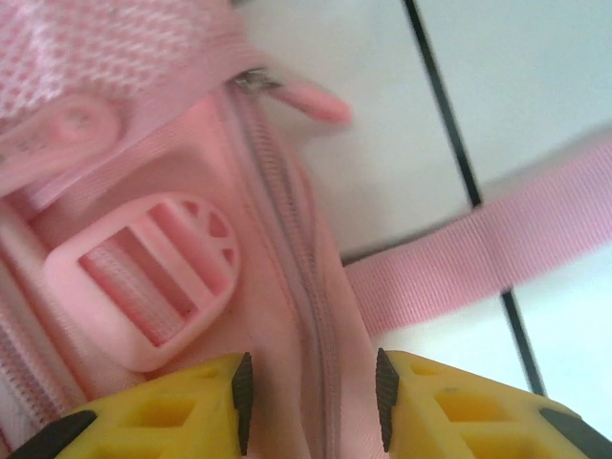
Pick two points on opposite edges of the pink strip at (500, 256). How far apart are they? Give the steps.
True span ≈ 2.5 cm
Edge pixels: (478, 210), (514, 284)
Span in the image = √((514 - 478)² + (284 - 210)²) = 82 px
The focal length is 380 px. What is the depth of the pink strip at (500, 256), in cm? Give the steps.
Depth = focal length · true span / span in the image = 380 · 2.5 / 82 = 11.6 cm
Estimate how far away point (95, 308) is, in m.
0.088
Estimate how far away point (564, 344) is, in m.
0.116
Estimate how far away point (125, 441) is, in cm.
5.7
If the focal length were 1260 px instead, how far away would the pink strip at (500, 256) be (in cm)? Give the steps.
Depth = focal length · true span / span in the image = 1260 · 2.5 / 82 = 38.4 cm
